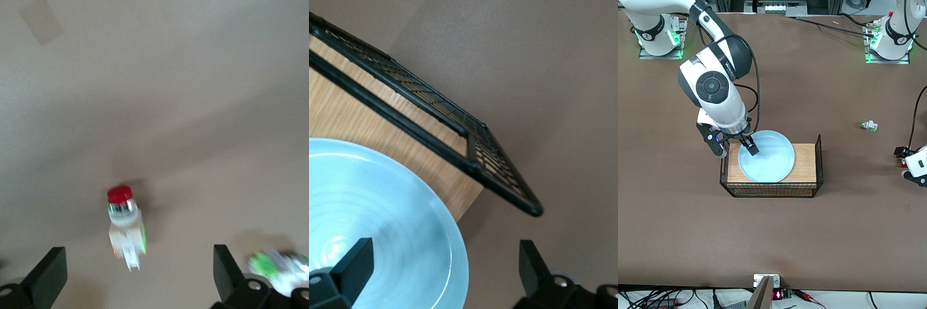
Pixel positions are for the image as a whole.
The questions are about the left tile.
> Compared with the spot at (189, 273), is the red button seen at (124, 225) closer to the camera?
Yep.
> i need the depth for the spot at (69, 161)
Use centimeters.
24.0cm.
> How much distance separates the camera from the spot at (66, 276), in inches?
5.9in.
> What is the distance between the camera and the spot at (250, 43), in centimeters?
20.9cm.
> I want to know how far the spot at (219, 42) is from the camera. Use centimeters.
20.8cm.
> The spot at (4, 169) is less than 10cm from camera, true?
Nope.
